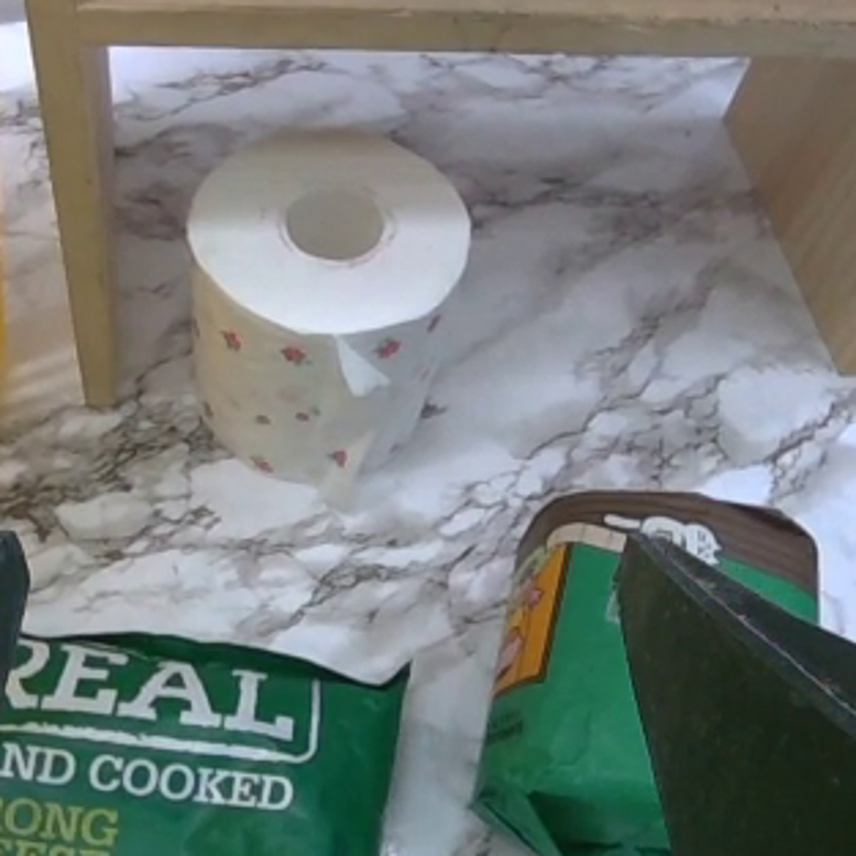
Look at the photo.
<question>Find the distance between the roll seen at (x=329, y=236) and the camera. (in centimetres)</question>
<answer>43.0 centimetres</answer>
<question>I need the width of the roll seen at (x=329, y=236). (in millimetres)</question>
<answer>100 millimetres</answer>
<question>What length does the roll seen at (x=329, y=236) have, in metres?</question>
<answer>0.149 metres</answer>
